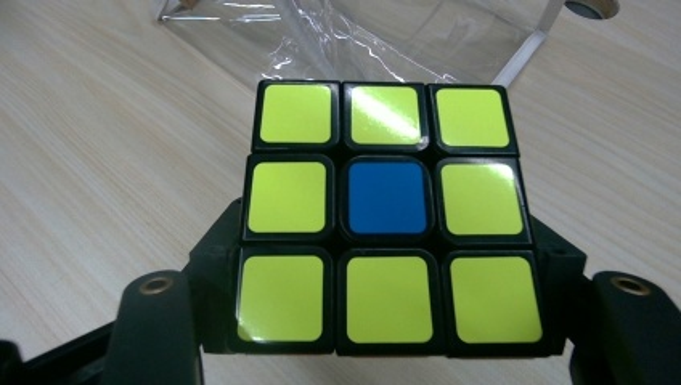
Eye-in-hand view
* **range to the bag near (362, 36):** 272 mm
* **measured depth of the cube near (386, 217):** 64 mm
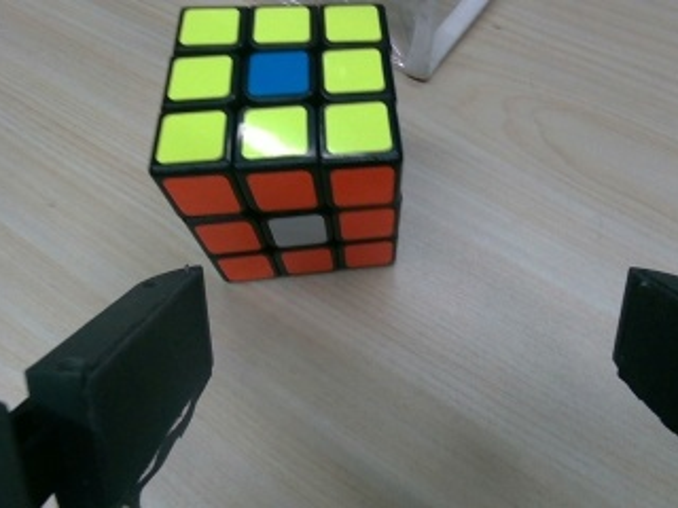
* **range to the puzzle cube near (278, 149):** 104 mm
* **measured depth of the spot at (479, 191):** 165 mm
